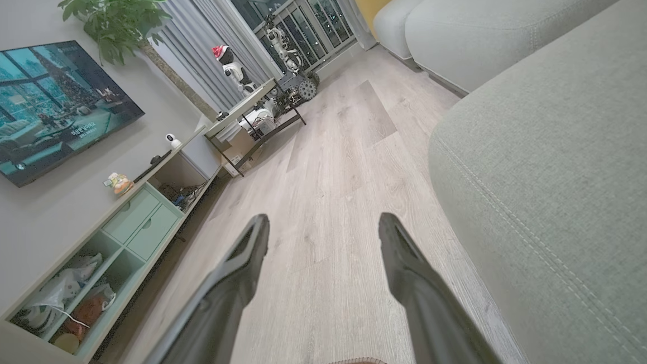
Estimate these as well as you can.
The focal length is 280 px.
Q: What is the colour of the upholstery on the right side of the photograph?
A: The upholstery is light grey.
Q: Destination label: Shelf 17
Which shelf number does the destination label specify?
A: Shelf 17
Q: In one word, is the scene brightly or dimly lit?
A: Brightly
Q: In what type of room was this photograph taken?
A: A living room
Q: Would you say the leafy plant at <113, 10> sits under 4.2 meters away from the camera?
A: Yep.
Q: Camera-to-surface at <37, 86> range, in meters? Use a full sentence.
A: The range from the camera to the surface at <37, 86> is 1.75 meters.
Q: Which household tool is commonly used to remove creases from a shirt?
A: An iron
